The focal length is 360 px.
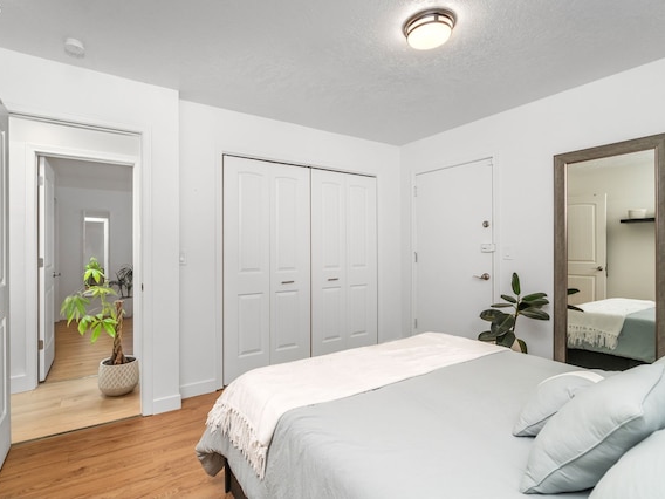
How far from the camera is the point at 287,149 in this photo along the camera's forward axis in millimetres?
3471

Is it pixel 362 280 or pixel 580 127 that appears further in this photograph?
pixel 362 280

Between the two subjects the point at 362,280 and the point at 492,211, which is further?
the point at 362,280

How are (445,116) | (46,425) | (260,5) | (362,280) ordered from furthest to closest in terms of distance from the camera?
(362,280) > (445,116) > (46,425) > (260,5)

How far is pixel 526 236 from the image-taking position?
3.13 meters

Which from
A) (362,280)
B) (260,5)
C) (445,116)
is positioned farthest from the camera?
(362,280)

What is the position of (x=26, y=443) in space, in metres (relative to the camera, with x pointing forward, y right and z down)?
(2.18, -1.90, 1.20)

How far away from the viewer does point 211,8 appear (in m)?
1.81

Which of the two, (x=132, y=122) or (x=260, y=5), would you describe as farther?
(x=132, y=122)

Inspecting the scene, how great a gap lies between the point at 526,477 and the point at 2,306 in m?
2.50

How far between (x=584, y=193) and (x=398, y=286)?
2.07m

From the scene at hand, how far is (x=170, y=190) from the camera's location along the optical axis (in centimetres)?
269

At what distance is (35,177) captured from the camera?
3.03 meters

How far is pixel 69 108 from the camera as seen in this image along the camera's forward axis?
91.8 inches

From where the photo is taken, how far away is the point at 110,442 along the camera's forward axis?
7.31 feet

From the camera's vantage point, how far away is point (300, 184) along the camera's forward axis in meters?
3.59

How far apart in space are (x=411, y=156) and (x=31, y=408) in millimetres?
4159

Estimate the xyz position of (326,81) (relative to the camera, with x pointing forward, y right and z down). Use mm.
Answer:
(2623, -49, -1217)

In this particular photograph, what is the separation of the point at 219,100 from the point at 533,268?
2.94 m

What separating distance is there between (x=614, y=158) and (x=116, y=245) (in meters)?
6.79

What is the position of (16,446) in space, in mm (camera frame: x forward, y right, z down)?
(2146, -1921, 1200)

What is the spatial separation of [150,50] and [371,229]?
8.77 feet

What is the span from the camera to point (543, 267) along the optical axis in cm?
300
